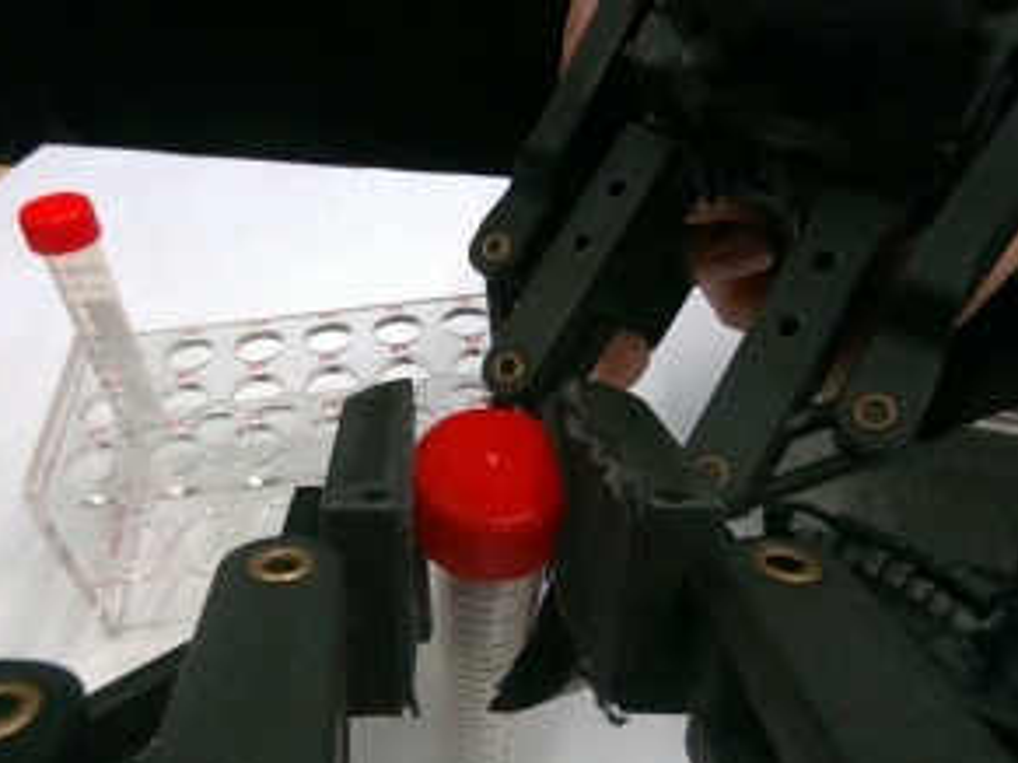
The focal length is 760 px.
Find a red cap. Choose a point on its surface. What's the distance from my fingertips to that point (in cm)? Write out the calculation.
Where the fingertips would meet: at (481, 471), depth ≈ 11.4 cm
Red cap: at (491, 498), depth ≈ 9.4 cm
Forward = object depth − fingertip depth = 9.4 − 11.4 = -2.0 cm
Right of the fingertips ≈ 0.0 cm
Down from the fingertips ≈ 0.2 cm
Total distance = √(forward² + right² + down²) = √((-2.0)² + 0.0² + 0.2²) = 2.0 cm
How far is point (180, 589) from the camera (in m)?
0.274
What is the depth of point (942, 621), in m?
0.283
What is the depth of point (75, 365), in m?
0.252
